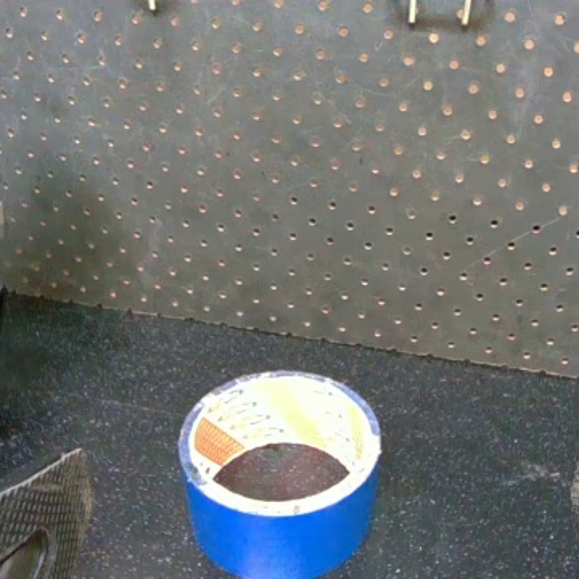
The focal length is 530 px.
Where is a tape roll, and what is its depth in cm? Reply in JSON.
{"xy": [280, 428], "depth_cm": 29.7}
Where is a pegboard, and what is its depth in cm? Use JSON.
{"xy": [531, 190], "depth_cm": 31.2}
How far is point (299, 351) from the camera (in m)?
0.377
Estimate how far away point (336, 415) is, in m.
0.278
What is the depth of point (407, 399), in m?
0.338
